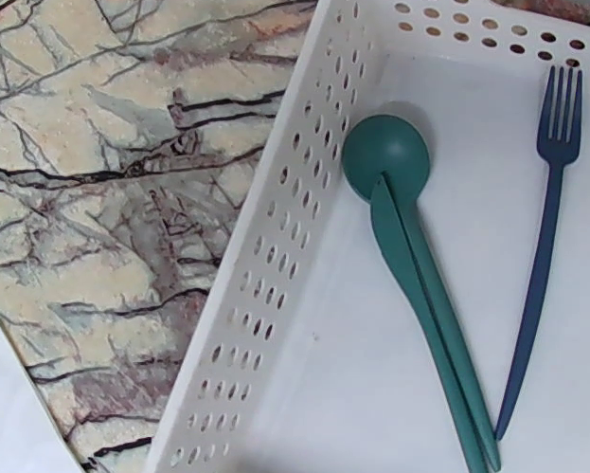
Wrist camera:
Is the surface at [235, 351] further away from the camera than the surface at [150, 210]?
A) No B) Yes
A)
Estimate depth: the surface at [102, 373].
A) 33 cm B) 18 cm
A)
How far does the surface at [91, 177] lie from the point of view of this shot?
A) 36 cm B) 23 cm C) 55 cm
A)
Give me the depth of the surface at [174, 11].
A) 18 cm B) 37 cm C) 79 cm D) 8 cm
B)
